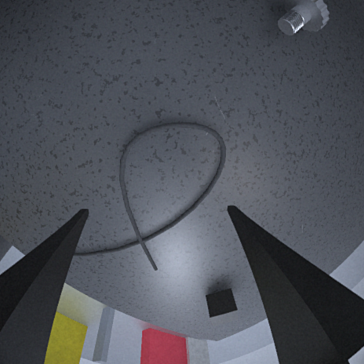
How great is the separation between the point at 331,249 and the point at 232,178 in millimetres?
250

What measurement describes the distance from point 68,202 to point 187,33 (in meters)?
0.176

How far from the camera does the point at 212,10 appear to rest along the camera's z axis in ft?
0.335

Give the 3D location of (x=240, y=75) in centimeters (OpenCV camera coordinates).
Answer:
(4.7, -8.1, 12.6)

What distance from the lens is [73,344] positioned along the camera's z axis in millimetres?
1259

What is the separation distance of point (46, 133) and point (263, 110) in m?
0.180

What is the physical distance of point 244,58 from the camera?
0.120 m

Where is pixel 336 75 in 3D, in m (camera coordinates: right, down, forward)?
(0.163, -0.107, 0.129)

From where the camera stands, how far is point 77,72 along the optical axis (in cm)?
11.0

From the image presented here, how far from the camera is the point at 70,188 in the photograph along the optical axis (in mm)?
147

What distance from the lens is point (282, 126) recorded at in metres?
0.146

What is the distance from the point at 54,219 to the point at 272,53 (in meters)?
0.255

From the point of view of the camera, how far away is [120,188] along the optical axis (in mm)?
153

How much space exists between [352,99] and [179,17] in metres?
0.200

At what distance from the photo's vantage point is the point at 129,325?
5.140 feet

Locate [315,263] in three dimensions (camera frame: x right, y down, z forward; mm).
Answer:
(229, 131, 243)

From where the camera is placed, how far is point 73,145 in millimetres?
133

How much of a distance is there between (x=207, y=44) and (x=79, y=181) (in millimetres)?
151
